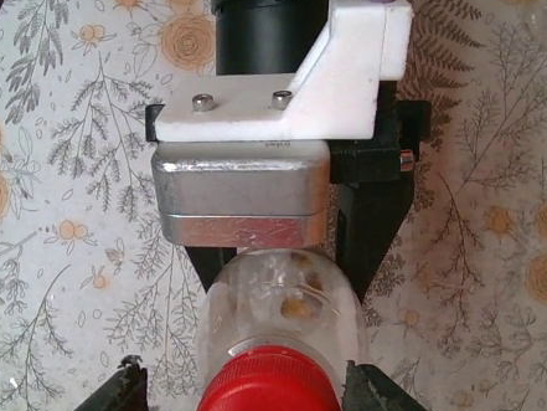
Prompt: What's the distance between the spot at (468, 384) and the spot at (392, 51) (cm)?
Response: 30.8 centimetres

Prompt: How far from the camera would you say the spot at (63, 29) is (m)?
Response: 0.331 metres

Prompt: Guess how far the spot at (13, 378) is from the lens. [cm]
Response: 31.4 centimetres

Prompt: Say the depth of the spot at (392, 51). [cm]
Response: 10.4 centimetres

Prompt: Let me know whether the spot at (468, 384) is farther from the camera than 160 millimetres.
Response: yes

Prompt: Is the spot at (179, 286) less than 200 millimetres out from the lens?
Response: no

